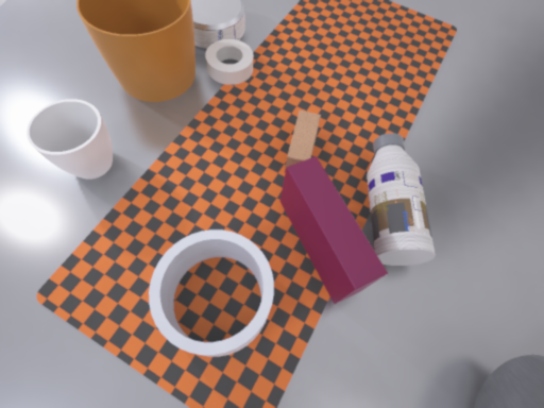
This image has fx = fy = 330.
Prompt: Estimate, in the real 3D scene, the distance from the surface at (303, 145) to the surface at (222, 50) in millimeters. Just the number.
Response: 176

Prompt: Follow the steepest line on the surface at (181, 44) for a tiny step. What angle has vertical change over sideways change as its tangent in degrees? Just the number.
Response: 86

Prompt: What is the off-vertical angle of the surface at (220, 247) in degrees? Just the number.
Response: 0

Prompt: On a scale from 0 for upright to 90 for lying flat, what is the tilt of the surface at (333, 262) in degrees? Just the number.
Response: 0

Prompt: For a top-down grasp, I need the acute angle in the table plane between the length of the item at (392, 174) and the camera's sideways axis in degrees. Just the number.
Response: 88

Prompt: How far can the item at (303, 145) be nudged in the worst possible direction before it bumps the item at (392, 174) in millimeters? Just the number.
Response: 59

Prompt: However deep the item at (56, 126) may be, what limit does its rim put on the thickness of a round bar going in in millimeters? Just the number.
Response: 56

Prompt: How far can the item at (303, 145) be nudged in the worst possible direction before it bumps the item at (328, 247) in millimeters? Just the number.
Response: 17

